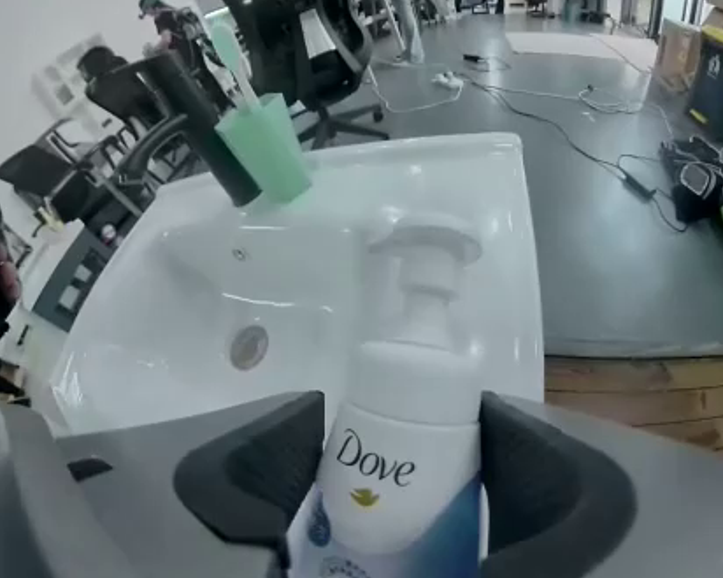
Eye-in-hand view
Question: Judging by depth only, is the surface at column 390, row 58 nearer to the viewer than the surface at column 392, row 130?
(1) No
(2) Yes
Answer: (1) No

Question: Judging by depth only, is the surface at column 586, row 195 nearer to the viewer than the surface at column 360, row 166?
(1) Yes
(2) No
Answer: (2) No

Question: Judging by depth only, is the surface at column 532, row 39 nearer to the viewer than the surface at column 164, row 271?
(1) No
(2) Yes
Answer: (1) No

